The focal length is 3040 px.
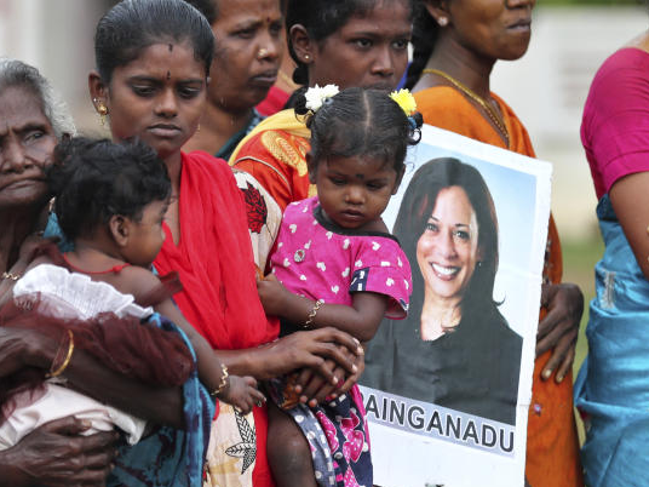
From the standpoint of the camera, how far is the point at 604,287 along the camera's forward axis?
754cm

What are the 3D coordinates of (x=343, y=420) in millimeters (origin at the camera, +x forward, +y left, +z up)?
(6345, -39, -370)

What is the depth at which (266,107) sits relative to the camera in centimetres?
888

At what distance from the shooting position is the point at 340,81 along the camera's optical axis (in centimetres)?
710

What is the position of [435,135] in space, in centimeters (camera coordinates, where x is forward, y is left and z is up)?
(709, -26, 25)

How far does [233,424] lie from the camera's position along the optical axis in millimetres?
6033

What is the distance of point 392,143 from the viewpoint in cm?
626

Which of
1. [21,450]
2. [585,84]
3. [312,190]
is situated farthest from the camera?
[585,84]

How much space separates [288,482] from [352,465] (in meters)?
0.18

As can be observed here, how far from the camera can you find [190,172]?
620cm

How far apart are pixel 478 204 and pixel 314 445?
1128mm

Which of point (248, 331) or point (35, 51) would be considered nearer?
point (248, 331)

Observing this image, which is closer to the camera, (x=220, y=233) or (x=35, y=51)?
(x=220, y=233)

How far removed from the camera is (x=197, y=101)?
614 centimetres

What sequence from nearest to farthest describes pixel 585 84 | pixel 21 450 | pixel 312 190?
pixel 21 450 → pixel 312 190 → pixel 585 84

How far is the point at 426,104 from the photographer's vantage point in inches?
291

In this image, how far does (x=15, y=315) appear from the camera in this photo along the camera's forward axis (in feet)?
18.7

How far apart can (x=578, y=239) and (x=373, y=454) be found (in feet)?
70.1

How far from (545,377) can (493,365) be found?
1.64ft

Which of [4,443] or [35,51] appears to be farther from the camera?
[35,51]

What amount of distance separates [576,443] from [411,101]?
157cm

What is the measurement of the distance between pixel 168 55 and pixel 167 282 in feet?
1.49

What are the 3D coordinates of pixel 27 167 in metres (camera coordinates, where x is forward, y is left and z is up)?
(5.95, 0.58, 0.15)
